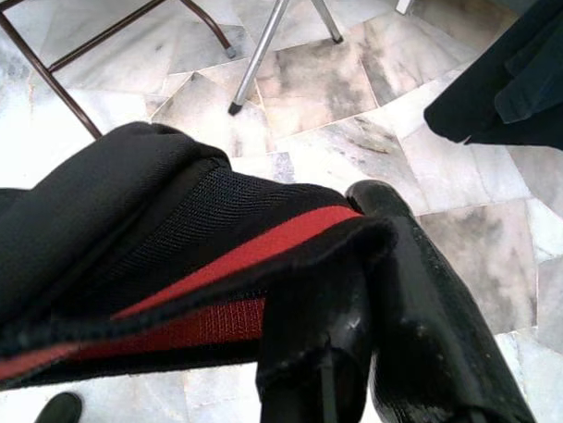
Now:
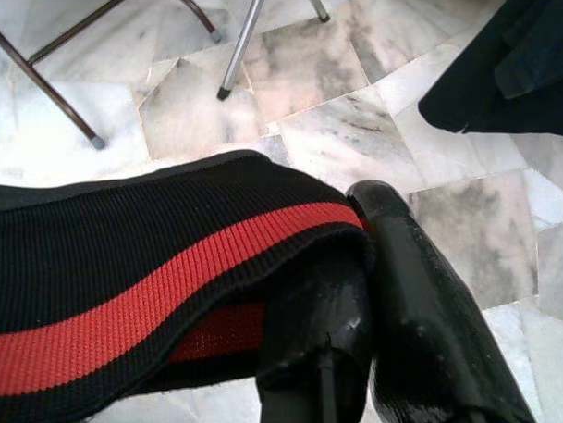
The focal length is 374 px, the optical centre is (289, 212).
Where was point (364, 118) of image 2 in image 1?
[372, 140]
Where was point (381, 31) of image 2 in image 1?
[392, 54]
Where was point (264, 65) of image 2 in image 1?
[276, 82]
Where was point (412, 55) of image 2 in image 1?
[422, 80]
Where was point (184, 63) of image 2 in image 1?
[198, 76]
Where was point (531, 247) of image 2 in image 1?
[531, 277]
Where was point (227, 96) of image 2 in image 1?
[238, 111]
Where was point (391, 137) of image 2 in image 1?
[397, 160]
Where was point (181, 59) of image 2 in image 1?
[196, 73]
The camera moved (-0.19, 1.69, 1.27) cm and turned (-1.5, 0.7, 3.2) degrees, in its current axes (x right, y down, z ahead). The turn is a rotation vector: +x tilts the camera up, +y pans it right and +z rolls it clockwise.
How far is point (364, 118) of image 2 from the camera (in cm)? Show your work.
Match in image 1: (372, 140)
Lens distortion: small
Corrected for the turn = (372, 140) rotated by (1.5, -0.7, -3.2) degrees = (363, 126)
Disparity in y = 126 - 118 = 8 px, too small to triangulate
Depth by eye ≈ 103.0 cm
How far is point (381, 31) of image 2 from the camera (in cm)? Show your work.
Match in image 1: (392, 54)
Lens distortion: small
Corrected for the turn = (392, 54) rotated by (1.5, -0.7, -3.2) degrees = (379, 37)
Disparity in y = 37 - 31 = 6 px, too small to triangulate
Depth by eye ≈ 118.6 cm
